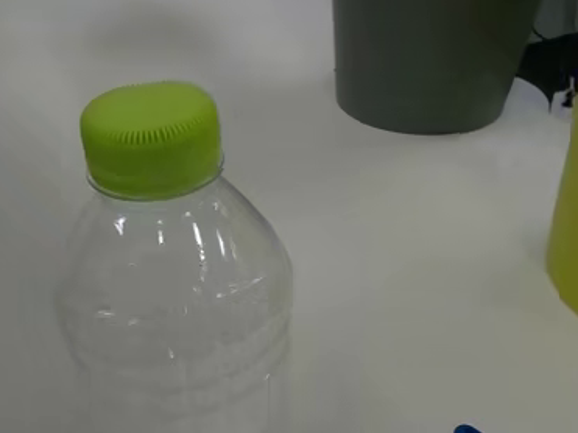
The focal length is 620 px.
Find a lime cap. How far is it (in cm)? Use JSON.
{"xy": [161, 137], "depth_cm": 12.5}
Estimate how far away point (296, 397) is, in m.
0.327
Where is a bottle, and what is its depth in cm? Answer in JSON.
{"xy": [176, 310], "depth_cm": 14.0}
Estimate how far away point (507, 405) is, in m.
0.314
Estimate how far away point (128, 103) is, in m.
0.134
